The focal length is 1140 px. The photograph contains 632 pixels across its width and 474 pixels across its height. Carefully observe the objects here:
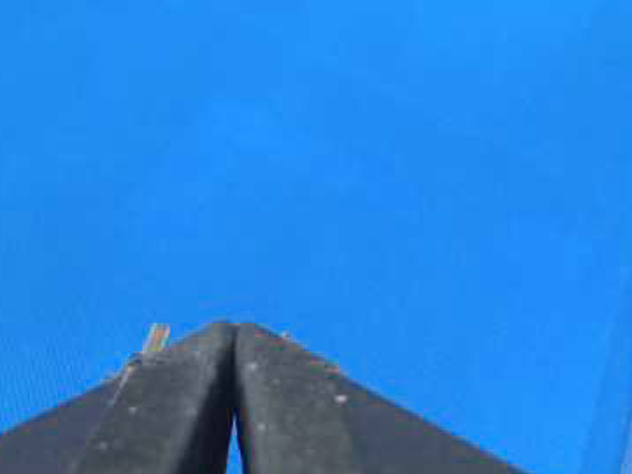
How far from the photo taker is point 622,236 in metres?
0.352

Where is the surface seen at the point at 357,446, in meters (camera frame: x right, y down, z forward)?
(0.003, 0.017, 0.093)

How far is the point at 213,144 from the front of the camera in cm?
33.8

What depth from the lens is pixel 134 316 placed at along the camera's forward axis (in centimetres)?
28.6

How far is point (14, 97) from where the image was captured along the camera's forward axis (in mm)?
332

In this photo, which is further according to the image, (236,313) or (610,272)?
(610,272)

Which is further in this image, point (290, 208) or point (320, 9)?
point (320, 9)

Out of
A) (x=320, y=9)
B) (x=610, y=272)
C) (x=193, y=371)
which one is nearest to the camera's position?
(x=193, y=371)

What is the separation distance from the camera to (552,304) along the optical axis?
32.6cm

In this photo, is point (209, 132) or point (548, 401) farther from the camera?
point (209, 132)

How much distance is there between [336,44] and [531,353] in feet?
0.427

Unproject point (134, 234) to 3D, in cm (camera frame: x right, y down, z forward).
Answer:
(-4.9, -0.1, 30.6)

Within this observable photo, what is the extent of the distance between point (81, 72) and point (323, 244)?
9.3 centimetres

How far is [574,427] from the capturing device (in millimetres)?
296

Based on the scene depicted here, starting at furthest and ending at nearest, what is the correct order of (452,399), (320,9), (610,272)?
1. (320,9)
2. (610,272)
3. (452,399)

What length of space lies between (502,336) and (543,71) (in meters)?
0.122

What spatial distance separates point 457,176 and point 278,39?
0.076m

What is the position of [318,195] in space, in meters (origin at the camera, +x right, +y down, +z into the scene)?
(0.001, -0.012, 0.334)

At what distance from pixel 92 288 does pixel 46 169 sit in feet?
0.148

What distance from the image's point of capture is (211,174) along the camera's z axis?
329 mm

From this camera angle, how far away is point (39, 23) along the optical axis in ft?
1.169

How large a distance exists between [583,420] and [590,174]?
0.324 ft

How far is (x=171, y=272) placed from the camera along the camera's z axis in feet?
0.981
